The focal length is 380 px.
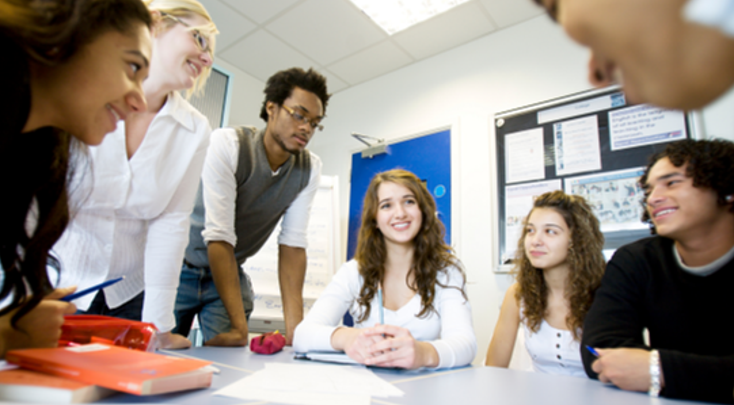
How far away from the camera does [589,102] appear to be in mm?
2284

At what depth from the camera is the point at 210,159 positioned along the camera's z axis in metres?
1.53

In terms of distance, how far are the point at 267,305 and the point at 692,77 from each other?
9.56 feet

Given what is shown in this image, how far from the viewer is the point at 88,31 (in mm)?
540

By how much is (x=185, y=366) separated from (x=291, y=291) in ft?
3.89

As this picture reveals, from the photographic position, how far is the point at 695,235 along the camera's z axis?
1.16 m

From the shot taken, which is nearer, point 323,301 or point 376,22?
point 323,301

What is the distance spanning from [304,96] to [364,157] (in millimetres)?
1591

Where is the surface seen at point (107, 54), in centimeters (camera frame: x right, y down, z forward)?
(-42, -24, 59)

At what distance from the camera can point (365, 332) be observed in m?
0.94

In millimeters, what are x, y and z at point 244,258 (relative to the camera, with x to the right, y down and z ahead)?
(-560, 254, 1695)

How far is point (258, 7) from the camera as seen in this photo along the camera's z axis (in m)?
2.46

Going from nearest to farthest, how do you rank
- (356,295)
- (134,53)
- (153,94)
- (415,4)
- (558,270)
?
(134,53) → (153,94) → (356,295) → (558,270) → (415,4)

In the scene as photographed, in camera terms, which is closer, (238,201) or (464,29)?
(238,201)

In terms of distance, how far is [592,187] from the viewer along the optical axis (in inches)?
86.4

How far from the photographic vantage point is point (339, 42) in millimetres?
2833

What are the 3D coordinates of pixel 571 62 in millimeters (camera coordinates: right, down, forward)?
(1232, -847, 2393)

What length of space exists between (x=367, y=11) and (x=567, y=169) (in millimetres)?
1612

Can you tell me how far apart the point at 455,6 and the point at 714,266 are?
202 centimetres

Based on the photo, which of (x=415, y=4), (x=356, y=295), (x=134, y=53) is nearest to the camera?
(x=134, y=53)

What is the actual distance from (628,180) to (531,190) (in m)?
0.47

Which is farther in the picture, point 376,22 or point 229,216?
point 376,22

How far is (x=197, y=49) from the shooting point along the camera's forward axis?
1.15m
